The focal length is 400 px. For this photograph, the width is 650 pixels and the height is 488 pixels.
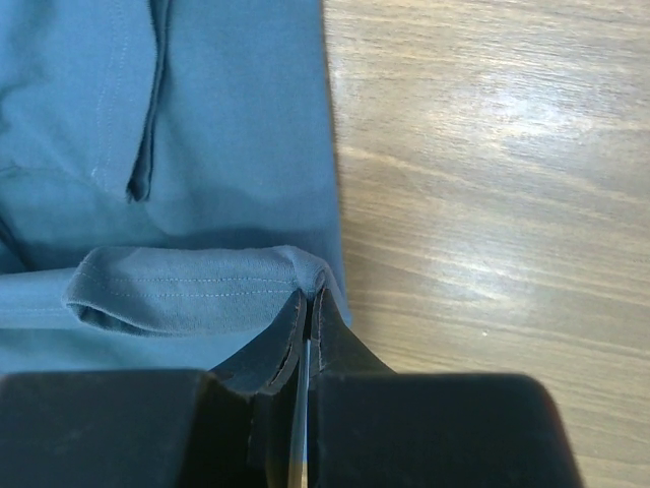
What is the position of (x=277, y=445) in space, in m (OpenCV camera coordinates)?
(-0.007, 0.029, 0.058)

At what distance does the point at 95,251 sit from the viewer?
0.170 meters

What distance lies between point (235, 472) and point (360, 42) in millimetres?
161

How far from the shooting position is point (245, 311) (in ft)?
0.546

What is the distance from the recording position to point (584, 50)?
153 millimetres

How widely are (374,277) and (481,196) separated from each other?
2.47 inches

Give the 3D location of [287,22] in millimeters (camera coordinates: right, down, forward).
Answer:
(-16, -90, 160)

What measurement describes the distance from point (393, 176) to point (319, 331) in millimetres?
101

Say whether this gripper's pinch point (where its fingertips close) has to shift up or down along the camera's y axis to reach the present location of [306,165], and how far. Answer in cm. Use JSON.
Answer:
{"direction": "up", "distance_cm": 5.6}

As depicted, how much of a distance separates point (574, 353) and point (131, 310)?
0.211 m

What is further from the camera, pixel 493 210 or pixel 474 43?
pixel 493 210

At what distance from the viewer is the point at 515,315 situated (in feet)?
0.650

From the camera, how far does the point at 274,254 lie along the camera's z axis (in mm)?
167

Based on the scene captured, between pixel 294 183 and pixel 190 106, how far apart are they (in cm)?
5.7

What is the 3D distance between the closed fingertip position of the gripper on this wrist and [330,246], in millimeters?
48

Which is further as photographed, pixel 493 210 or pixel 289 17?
pixel 493 210

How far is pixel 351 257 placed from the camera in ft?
0.649

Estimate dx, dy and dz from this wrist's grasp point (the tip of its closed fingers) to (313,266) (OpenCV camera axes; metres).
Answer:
(0.000, -0.012, 0.007)

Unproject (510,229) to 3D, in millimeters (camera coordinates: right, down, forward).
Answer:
(84, -8, 182)

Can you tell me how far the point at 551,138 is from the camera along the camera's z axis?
166 mm

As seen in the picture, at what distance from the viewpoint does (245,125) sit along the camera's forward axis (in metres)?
0.178

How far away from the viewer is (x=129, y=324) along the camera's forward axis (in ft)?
0.568

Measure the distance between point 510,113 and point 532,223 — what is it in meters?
0.050

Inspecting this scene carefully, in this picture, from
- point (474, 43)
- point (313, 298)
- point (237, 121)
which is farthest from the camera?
point (237, 121)

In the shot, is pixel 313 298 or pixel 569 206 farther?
pixel 569 206

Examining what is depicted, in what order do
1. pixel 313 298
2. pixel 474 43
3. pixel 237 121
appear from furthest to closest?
pixel 237 121 > pixel 474 43 > pixel 313 298

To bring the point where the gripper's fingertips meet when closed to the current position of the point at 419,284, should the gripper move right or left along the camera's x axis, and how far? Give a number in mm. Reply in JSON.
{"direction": "right", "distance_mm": 51}
